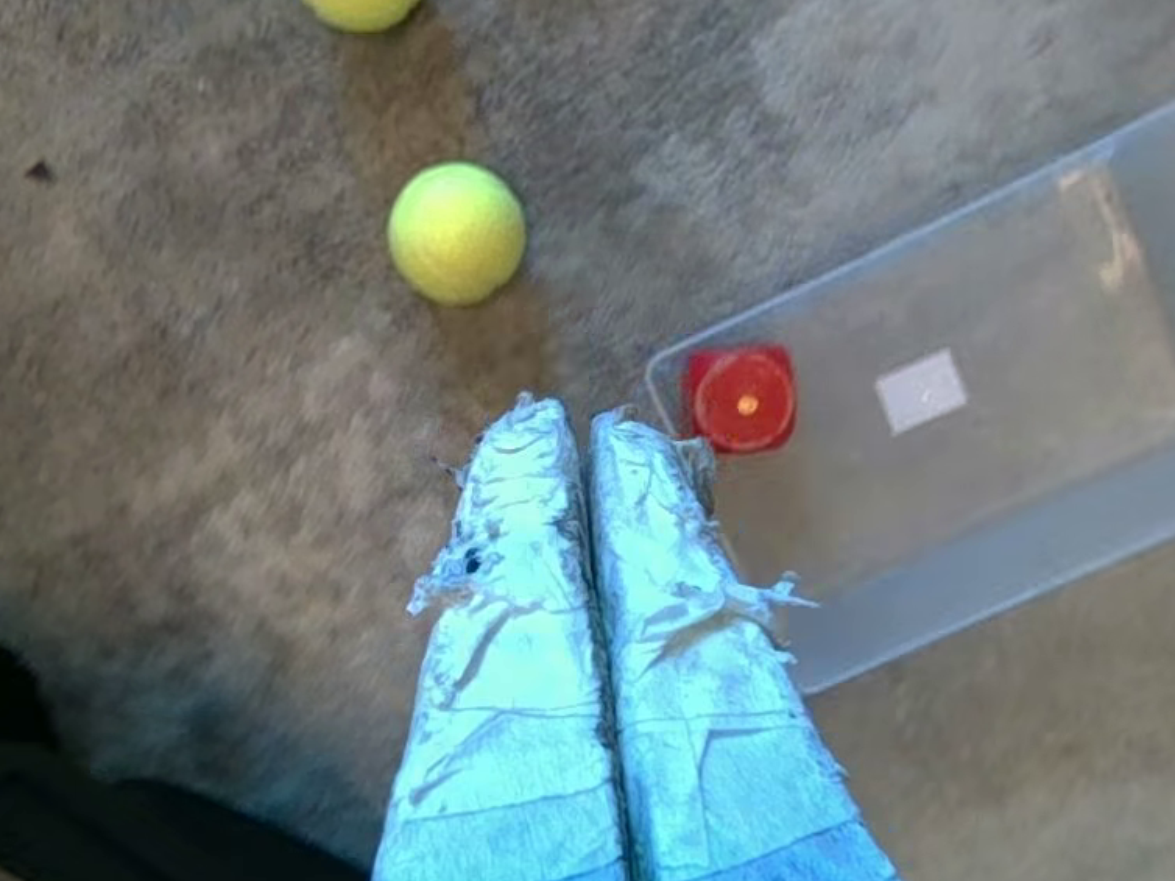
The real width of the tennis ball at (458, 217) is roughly 2.5 inches.
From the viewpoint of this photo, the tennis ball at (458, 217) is 18.2 inches away.
